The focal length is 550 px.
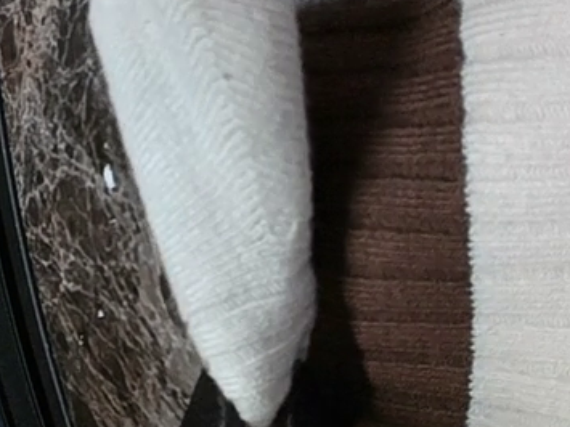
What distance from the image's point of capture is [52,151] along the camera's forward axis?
12.6cm

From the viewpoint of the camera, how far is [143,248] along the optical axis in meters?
0.113

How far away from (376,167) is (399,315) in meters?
0.021

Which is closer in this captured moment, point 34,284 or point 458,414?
point 458,414

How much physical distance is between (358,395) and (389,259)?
0.024 meters

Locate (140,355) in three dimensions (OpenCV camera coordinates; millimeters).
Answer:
(-33, 33, 120)

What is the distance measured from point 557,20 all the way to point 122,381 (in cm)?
11.7

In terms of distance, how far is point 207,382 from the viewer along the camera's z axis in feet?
0.236

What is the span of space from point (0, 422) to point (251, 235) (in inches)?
6.37

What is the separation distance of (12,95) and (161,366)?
0.082 metres

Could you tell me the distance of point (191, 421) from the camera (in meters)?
0.064

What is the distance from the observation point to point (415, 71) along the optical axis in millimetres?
70

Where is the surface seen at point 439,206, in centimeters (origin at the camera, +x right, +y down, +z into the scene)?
(2.0, -0.1, 7.0)

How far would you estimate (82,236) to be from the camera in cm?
12.4

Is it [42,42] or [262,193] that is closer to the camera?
[262,193]

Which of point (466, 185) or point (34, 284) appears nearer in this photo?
point (466, 185)

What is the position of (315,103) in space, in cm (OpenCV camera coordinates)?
(0.5, -1.6, 8.0)

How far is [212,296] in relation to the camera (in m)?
0.070

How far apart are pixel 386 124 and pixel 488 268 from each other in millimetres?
24

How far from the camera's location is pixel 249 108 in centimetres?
6.0

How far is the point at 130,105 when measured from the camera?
65 millimetres
